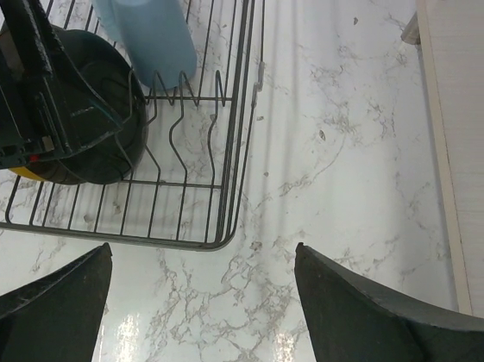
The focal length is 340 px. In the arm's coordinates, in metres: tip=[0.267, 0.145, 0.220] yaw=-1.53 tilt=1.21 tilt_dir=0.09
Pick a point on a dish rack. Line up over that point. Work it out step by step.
Dish rack: at (178, 202)
Where the gripper would land: (229, 295)
Offset right in the picture: about -0.054 m
Offset up in the picture: about 0.103 m
Picture right, in the arm's axes = (cos(yaw), sin(yaw)) = (cos(-1.53), sin(-1.53)) = (0.041, -0.999)
Picture up, in the arm's axes = (-sin(yaw), cos(yaw)) = (0.999, 0.041)
Move = offset right * picture right + offset up * picture up = -0.054 * (0.041, -0.999) + 0.103 * (0.999, 0.041) = (0.101, 0.058) m
Target = tip + move = (0.267, 0.145) + (0.101, 0.058) = (0.368, 0.203) m
Length of the move = sqrt(0.101^2 + 0.058^2) = 0.116 m
Lined up to begin with (within 0.02 m)? 0.116 >= 0.02, so no
